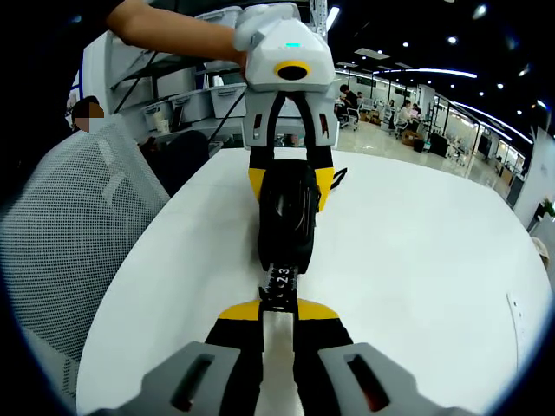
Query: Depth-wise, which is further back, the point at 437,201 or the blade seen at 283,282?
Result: The point at 437,201.
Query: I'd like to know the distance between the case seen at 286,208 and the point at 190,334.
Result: 13.3 centimetres.
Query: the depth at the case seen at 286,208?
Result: 13.3 centimetres.
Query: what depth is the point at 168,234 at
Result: 20.8 centimetres.
